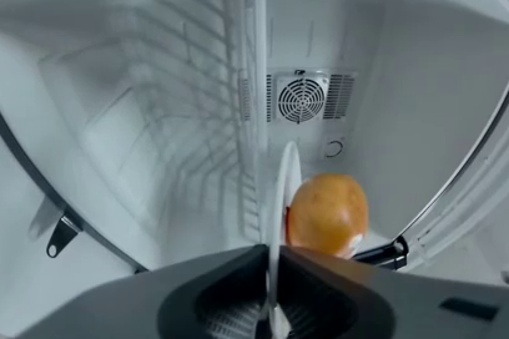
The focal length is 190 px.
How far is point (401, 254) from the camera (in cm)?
29.2
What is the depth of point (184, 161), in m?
0.364
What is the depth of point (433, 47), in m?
0.179
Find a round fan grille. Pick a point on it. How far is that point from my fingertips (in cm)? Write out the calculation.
Where the fingertips would meet: at (287, 241), depth ≈ 11.0 cm
Round fan grille: at (301, 100), depth ≈ 31.2 cm
Forward = object depth − fingertip depth = 31.2 − 11.0 = 20.2 cm
Right of the fingertips ≈ 3.8 cm
Down from the fingertips ≈ -14.6 cm
Distance = √(forward² + right² + down²) = √(20.2² + 3.8² + (-14.6)²) = 25.2 cm
